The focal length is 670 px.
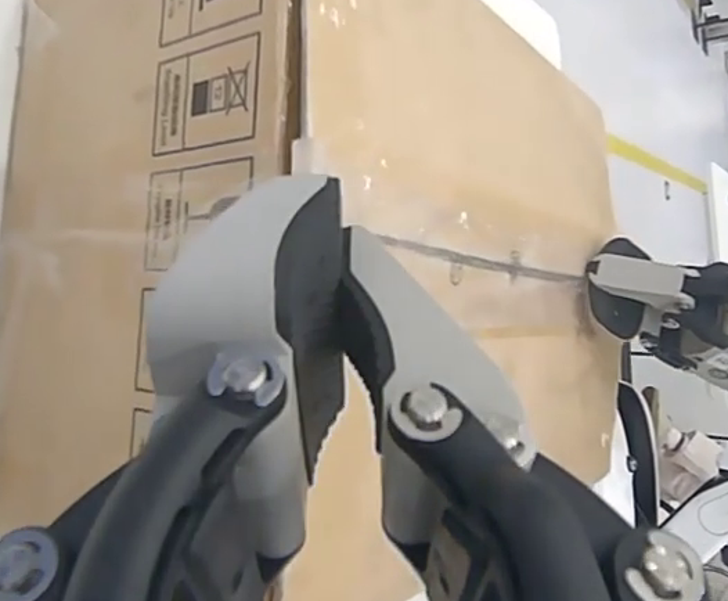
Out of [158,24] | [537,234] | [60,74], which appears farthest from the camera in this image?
[537,234]

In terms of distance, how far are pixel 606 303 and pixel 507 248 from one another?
0.370 feet

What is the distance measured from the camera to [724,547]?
189.1cm

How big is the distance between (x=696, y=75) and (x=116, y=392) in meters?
5.745

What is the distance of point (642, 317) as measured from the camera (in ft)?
1.254

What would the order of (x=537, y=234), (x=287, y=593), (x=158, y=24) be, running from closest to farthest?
(x=287, y=593)
(x=158, y=24)
(x=537, y=234)

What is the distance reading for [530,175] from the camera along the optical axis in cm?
32.4

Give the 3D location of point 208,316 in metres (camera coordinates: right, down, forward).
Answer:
(-0.022, 0.002, 0.096)

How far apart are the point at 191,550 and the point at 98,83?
0.205m

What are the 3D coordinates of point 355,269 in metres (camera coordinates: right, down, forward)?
(-0.001, -0.006, 0.116)

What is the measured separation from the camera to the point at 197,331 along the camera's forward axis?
96mm

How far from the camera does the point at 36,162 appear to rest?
0.848 ft

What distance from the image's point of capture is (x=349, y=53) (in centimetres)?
20.2

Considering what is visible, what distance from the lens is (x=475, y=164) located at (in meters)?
0.275

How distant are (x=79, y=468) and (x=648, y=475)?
2269mm

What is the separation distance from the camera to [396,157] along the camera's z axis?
22.5 centimetres

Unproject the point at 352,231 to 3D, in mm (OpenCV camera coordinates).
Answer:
(-2, -13, 123)

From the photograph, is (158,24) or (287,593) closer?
(287,593)

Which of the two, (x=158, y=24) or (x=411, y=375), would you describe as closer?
(x=411, y=375)

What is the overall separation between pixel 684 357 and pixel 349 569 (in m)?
0.263

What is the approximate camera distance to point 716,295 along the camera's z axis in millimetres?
349

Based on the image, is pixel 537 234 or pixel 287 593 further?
pixel 537 234
